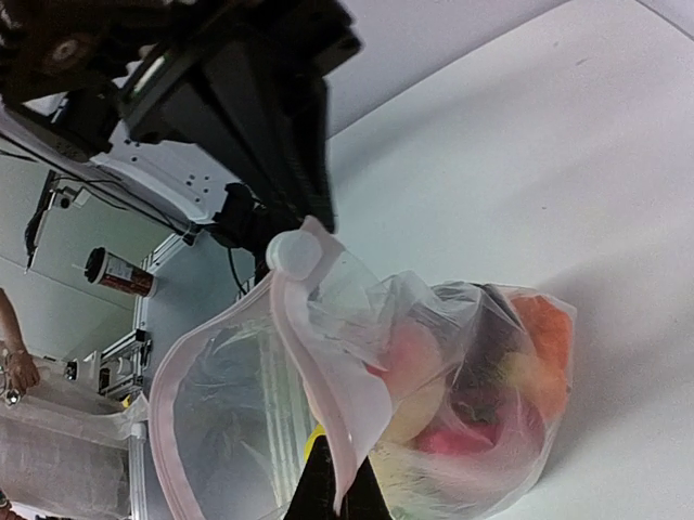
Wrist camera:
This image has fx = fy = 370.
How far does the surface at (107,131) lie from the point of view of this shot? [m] Approx. 0.360m
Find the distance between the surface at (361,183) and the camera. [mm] Approx. 585mm
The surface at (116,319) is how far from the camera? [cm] Approx. 185.2cm
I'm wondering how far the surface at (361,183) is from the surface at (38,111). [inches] Approx. 18.4in
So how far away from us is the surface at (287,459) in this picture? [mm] Approx. 455mm
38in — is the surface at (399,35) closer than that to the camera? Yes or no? Yes
